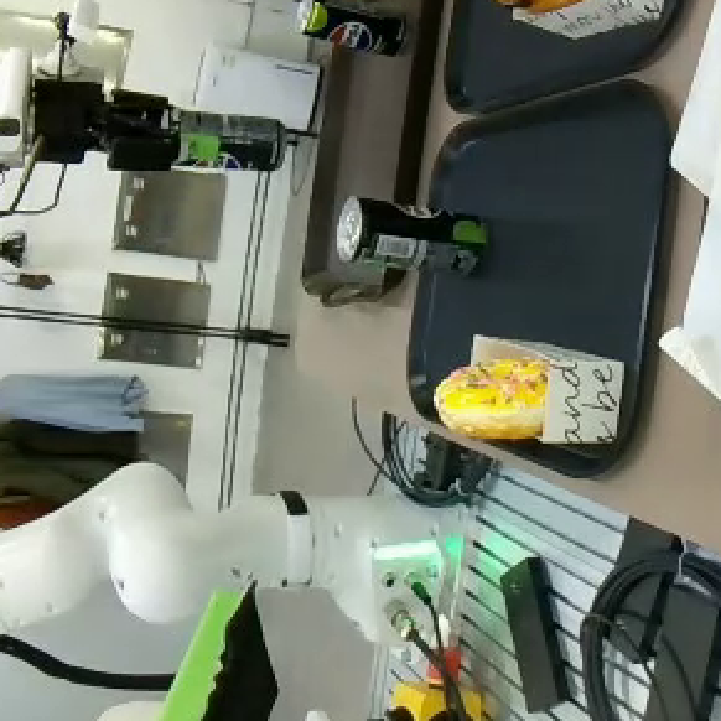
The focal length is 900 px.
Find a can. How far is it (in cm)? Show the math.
Location: (377, 234)
Endpoints: (337, 226), (484, 249)
Size in the image = √((484 − 337)² + (249 − 226)²) = 149 px
Physical size ≈ 12.2 cm
Distance = focal length × physical size / size in the image = 900 × 12.2 / 149 = 73.7 cm
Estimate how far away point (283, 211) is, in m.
4.48
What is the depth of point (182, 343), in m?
4.33
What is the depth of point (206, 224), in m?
4.32
